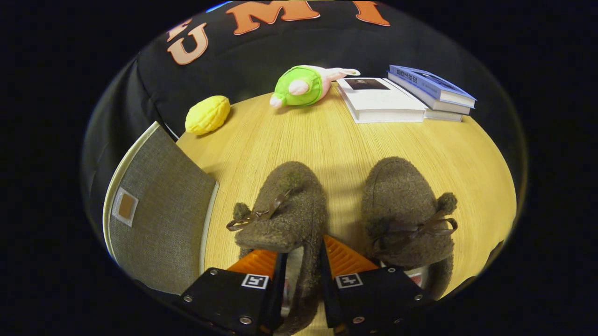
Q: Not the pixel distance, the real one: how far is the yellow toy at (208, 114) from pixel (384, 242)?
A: Straight line: 51.3 cm.
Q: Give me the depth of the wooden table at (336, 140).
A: Close to 25.8 cm.
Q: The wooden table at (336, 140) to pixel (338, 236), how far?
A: Close to 18.2 cm.
